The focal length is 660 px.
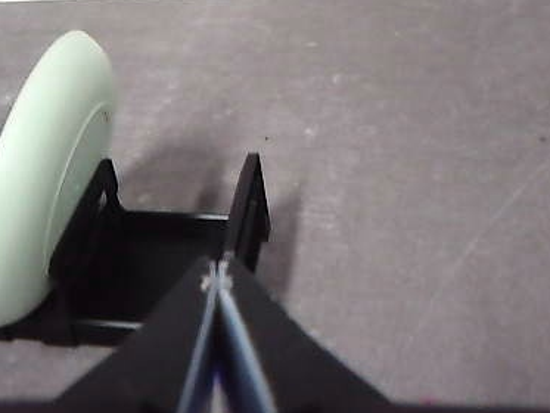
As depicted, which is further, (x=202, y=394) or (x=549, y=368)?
(x=549, y=368)

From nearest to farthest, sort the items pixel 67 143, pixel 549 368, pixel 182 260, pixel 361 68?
pixel 67 143
pixel 549 368
pixel 182 260
pixel 361 68

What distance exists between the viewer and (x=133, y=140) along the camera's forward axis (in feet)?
2.003

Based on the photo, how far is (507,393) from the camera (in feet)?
1.337

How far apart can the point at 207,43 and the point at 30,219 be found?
0.422 metres

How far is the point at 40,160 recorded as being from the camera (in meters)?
0.340

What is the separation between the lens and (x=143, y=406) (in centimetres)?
6.4

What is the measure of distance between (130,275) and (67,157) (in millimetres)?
142

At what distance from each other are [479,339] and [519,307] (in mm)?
37

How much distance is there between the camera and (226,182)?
559mm

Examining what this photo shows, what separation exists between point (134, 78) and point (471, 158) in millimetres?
346

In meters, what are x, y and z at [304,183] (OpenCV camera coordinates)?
(0.024, -0.019, 0.548)

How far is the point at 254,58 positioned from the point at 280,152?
0.520 ft

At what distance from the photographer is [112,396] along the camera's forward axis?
8.0 centimetres

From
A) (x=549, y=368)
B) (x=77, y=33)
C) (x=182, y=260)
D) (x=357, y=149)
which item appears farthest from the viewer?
(x=357, y=149)

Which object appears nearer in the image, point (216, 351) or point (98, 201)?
point (216, 351)

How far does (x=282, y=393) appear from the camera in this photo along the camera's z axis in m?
0.084

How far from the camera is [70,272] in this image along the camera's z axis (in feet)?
1.427

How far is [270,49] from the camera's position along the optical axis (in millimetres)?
702

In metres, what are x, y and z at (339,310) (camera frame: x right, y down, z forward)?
(0.043, 0.069, 0.458)

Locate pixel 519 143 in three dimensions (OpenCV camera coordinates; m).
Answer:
(0.197, -0.052, 0.557)

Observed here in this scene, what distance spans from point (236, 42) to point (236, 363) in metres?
0.650

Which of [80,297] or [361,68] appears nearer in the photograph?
[80,297]
